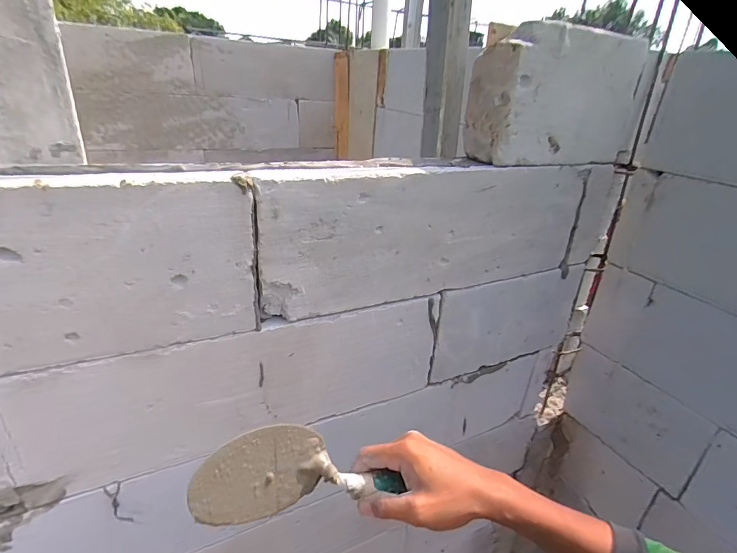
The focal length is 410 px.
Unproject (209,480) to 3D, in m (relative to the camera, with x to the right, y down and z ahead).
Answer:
(-0.139, 0.178, 0.359)

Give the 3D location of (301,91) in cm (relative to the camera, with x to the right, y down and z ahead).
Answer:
(-26.9, -73.9, 165.5)

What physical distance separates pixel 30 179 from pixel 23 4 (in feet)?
0.565

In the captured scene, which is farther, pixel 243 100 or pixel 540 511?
pixel 243 100

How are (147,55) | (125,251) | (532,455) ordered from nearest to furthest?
(125,251)
(532,455)
(147,55)

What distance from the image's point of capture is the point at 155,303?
467mm

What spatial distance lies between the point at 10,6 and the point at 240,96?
1.269 metres

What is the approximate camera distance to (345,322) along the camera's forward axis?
603 millimetres

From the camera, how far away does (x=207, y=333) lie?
51.2 centimetres

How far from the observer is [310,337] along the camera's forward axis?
58.7 cm

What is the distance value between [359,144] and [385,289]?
1.298 metres

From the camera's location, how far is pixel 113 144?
1.457 meters

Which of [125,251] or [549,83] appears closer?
[125,251]

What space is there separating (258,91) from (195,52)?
0.792ft

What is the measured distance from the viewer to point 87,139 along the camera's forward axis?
1407mm

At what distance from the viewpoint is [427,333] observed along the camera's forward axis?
0.693 metres

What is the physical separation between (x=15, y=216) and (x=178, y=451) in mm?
356

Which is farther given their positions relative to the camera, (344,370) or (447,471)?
(344,370)

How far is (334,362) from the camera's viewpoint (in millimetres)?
636

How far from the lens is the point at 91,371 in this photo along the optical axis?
47.0 cm

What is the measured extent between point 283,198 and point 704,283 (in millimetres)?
764

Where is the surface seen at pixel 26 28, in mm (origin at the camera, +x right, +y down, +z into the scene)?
(-332, -240, 404)

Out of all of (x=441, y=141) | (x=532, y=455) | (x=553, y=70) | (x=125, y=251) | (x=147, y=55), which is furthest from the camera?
(x=147, y=55)
